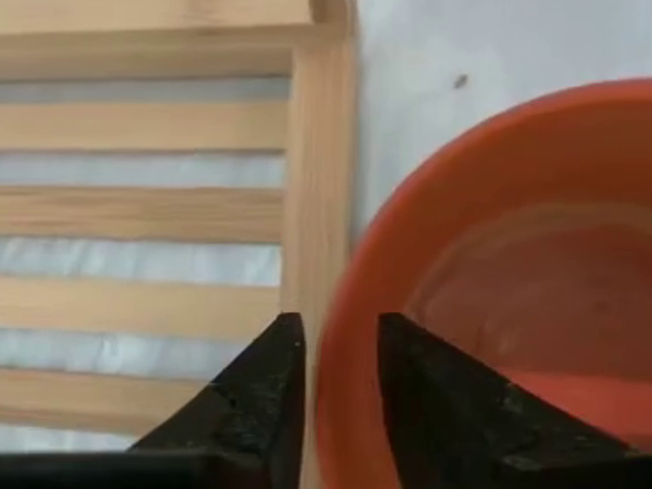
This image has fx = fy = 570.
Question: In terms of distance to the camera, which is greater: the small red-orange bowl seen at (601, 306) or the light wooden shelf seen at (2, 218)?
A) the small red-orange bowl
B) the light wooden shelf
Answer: B)

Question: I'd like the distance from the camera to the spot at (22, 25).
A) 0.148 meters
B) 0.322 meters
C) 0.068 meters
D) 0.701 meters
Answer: A)

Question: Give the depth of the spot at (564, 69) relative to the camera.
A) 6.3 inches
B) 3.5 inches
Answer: A)

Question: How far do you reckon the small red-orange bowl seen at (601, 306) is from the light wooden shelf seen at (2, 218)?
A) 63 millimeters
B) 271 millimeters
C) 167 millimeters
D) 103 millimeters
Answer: C)

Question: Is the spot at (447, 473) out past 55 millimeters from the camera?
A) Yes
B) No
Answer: A)

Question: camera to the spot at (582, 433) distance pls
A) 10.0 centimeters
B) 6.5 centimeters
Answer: B)

